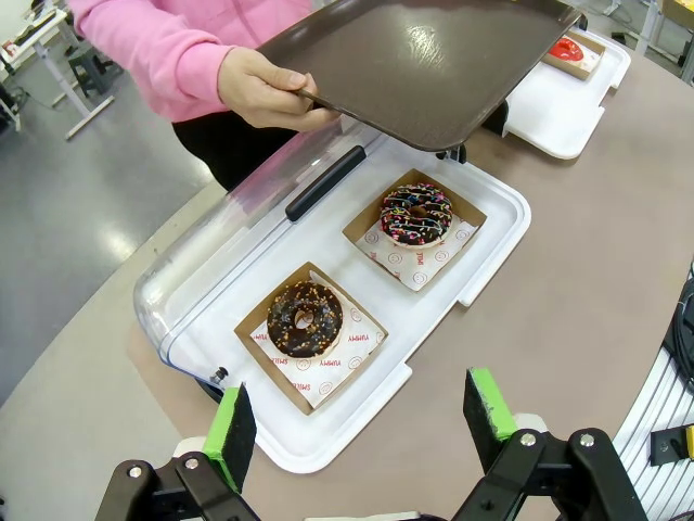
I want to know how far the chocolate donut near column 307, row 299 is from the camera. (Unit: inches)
roughly 18.4 in
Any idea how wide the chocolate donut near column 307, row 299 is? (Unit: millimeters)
roughly 91 mm
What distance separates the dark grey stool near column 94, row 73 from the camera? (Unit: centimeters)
roughly 247.2 cm
